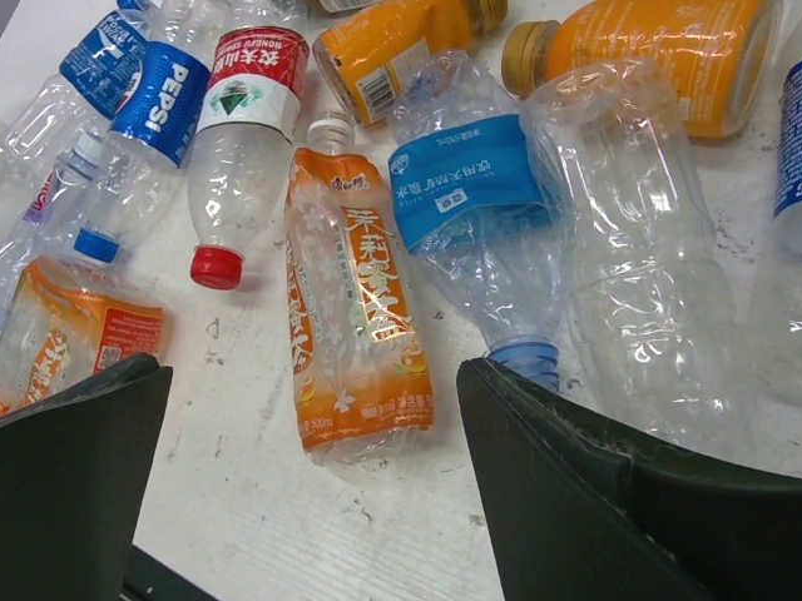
Using top-left origin pixel coordinates, which of the bottle at (242, 143) or the red cap at (217, 262) has the minimum vertical coordinate? Answer: the bottle
If you covered the right half of this photo with your hand, would most of the red cap at (217, 262) still be visible? Answer: yes
